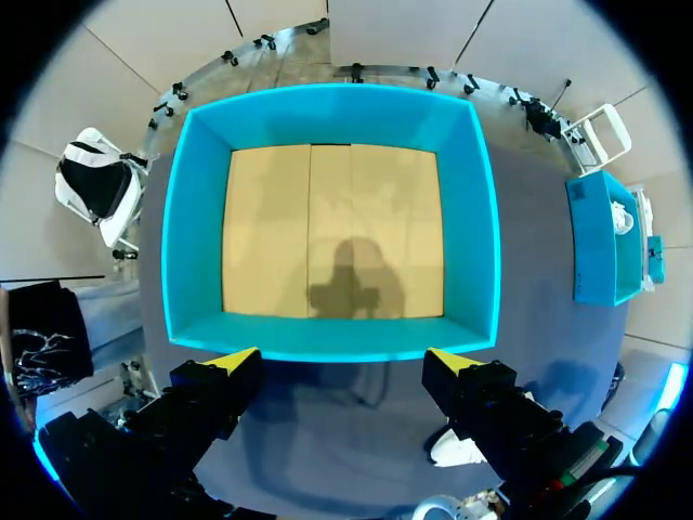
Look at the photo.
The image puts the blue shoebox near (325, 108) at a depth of 10 in.
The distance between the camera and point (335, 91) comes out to 8 in.
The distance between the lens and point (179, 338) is 8 in.
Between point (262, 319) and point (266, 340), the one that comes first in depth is point (266, 340).
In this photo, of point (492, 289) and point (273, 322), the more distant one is point (273, 322).
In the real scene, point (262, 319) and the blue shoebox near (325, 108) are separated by 12 in, point to point.
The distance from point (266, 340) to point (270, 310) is 4 in.
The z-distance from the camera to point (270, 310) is 13 in.
